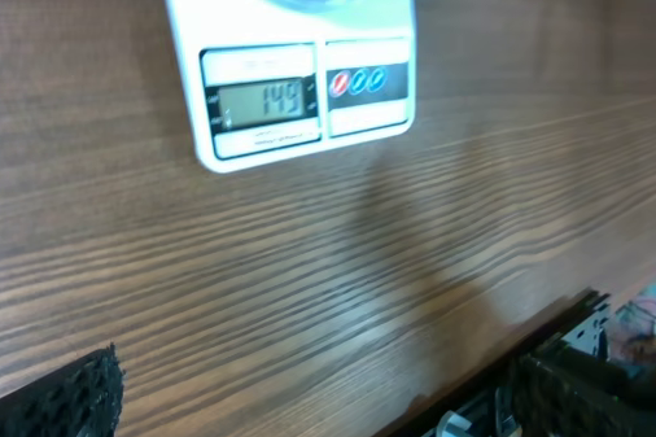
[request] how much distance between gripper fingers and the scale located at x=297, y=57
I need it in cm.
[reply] ~18.2 cm.
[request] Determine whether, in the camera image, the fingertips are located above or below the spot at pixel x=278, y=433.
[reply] Above.
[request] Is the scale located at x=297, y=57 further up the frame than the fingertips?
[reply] Yes.
